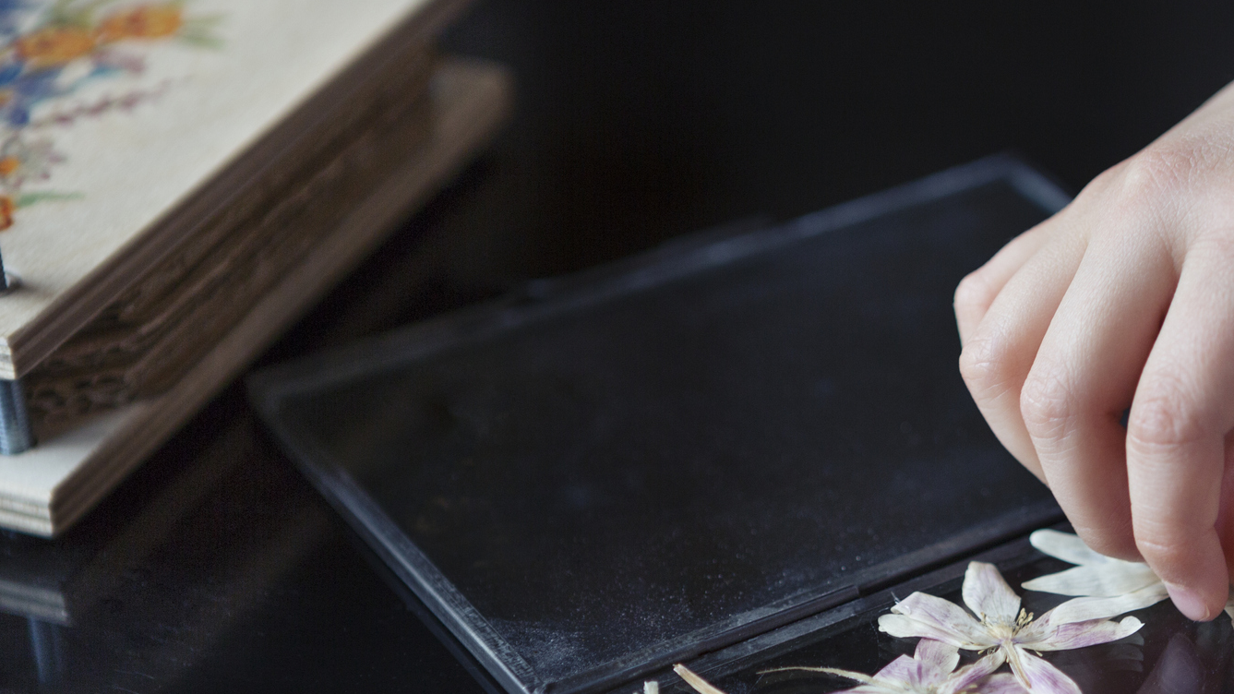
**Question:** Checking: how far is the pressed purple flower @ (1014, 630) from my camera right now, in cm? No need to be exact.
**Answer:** The camera is 40 centimeters from the pressed purple flower @ (1014, 630).

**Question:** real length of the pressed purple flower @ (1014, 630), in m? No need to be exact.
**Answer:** Roughly 0.04 meters at its longest.

